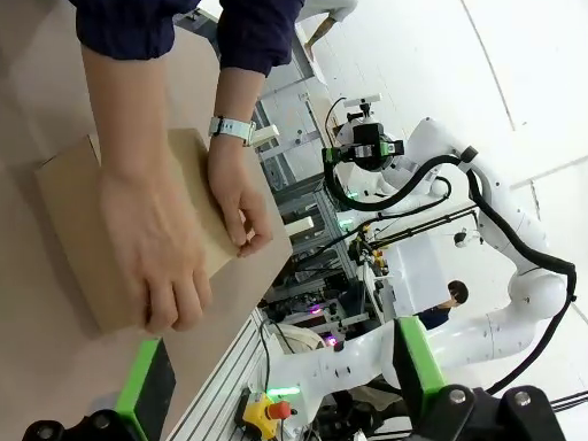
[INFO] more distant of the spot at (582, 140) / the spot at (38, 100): the spot at (582, 140)
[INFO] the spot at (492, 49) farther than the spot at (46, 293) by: 318 cm
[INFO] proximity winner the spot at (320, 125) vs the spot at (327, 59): the spot at (320, 125)
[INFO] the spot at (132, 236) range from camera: 33 cm
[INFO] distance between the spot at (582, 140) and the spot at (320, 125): 292 cm
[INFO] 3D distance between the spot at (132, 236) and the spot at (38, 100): 21 cm
